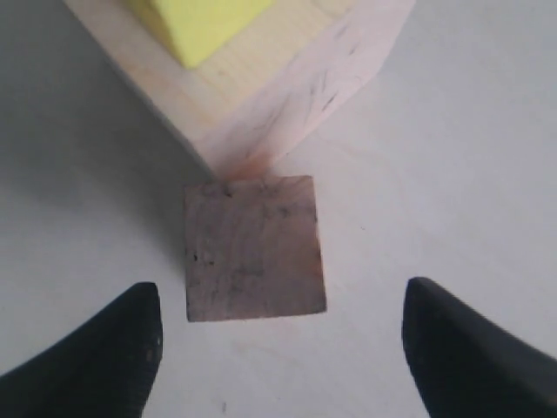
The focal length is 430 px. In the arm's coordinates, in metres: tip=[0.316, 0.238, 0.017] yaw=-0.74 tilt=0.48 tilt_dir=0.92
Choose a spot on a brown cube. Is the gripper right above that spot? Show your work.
Brown cube: pixel (254, 252)
Spot straight below the gripper: (282, 312)
Offset right in the picture ≈ -0.007 m
Offset up in the picture ≈ 0.017 m
Picture right, in the arm's axes = (cos(yaw), sin(yaw)) = (cos(-0.74), sin(-0.74)) = (0.738, -0.674)
Picture up, in the arm's axes = (-sin(yaw), cos(yaw)) = (0.674, 0.738)
Move = offset right × picture right + offset up × picture up = -0.007 × (0.738, -0.674) + 0.017 × (0.674, 0.738) = (0.006, 0.017) m
Goal = tip + move = (0.316, 0.238) + (0.006, 0.017) = (0.322, 0.255) m
Distance to move = √(0.006² + 0.017²) = 0.018 m
Lined up (within 0.02 m)? 0.018 < 0.02, so yes
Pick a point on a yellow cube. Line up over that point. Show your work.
Yellow cube: pixel (192, 28)
Spot straight below the gripper: (282, 312)
Offset right in the picture ≈ -0.017 m
Offset up in the picture ≈ 0.057 m
Picture right, in the arm's axes = (cos(yaw), sin(yaw)) = (cos(-0.74), sin(-0.74)) = (0.738, -0.674)
Picture up, in the arm's axes = (-sin(yaw), cos(yaw)) = (0.674, 0.738)
Move = offset right × picture right + offset up × picture up = -0.017 × (0.738, -0.674) + 0.057 × (0.674, 0.738) = (0.026, 0.054) m
Goal = tip + move = (0.316, 0.238) + (0.026, 0.054) = (0.342, 0.292) m
Distance to move = √(0.026² + 0.054²) = 0.060 m
Lined up already (within 0.02 m)? 0.060 ≥ 0.02, so no
